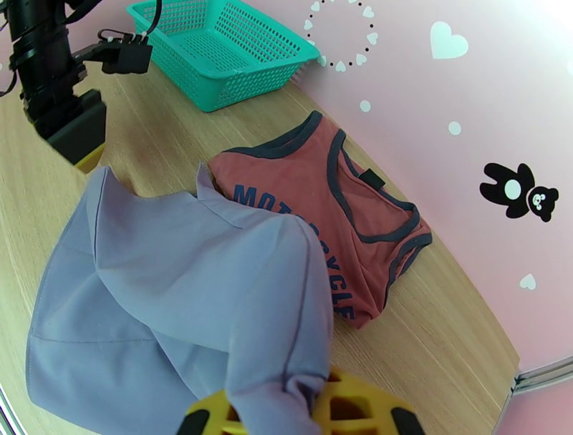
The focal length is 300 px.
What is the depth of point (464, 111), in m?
0.393
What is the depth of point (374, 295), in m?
0.363
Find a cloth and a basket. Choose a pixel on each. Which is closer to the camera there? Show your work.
Cloth: at (303, 174), depth ≈ 42.7 cm
Basket: at (225, 53), depth ≈ 55.7 cm
Depths: 42.7 < 55.7
Closer: cloth
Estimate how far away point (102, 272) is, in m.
0.252
